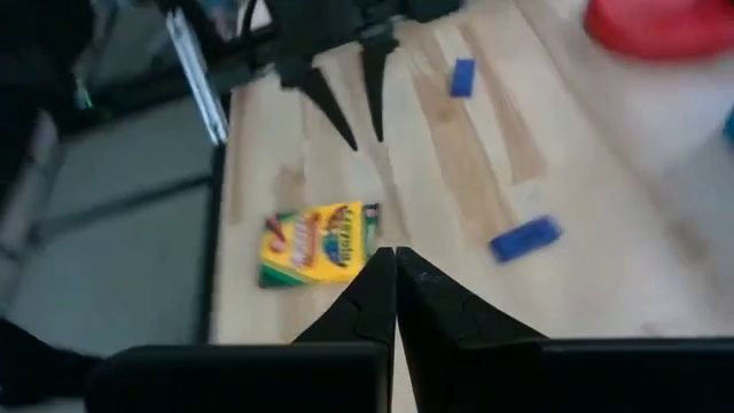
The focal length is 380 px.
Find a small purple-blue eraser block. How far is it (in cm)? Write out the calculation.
Pixel: (536, 233)
Opposite edges: (495, 253), (556, 224)
Apparent span = sqrt((556 - 495)^2 + (253 - 224)^2) = 68 px
True span ≈ 5.2 cm
Distance from the camera = focal length * true span / apparent span = 380 * 5.2 / 68 = 29.1 cm
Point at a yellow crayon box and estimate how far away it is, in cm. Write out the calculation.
Pixel: (317, 244)
Opposite edges: (260, 248), (374, 240)
Apparent span = sqrt((374 - 260)^2 + (248 - 240)^2) = 114 px
True span ≈ 10.8 cm
Distance from the camera = focal length * true span / apparent span = 380 * 10.8 / 114 = 36.0 cm
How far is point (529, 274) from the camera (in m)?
0.281
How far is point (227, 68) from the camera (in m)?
0.486
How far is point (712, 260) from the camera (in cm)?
25.1
